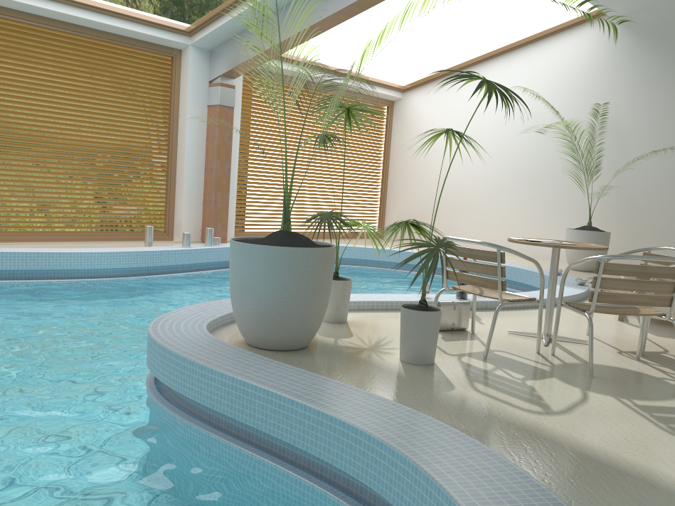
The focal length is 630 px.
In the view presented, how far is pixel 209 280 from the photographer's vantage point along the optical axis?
8.01m

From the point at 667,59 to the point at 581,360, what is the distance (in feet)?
25.8

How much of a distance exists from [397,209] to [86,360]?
33.2ft

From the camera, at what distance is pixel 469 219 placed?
41.1 ft

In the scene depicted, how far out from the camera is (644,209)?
10.3m

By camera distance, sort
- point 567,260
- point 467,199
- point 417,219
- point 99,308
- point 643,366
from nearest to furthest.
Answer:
1. point 643,366
2. point 99,308
3. point 567,260
4. point 467,199
5. point 417,219

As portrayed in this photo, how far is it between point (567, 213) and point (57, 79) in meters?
8.49

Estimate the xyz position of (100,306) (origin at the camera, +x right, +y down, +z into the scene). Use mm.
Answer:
(-2240, 508, 5934)

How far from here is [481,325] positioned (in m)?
5.02

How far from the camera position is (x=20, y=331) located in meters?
4.82

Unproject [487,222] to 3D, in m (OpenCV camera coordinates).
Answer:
(2.90, -0.58, 12.24)

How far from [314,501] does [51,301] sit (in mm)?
4402

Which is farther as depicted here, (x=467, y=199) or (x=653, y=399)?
(x=467, y=199)

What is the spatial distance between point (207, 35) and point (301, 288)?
22.8ft

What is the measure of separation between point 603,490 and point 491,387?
115cm

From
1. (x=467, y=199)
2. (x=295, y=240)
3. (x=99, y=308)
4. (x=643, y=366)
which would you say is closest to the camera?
(x=295, y=240)

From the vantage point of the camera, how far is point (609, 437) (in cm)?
276

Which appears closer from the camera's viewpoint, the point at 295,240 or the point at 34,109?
the point at 295,240

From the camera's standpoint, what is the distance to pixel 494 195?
1212 centimetres

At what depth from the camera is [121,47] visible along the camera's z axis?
942cm

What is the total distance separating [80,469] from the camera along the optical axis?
2643 mm

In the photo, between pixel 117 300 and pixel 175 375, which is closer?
pixel 175 375

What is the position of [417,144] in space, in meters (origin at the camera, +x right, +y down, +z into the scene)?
(1.68, -2.29, 13.33)
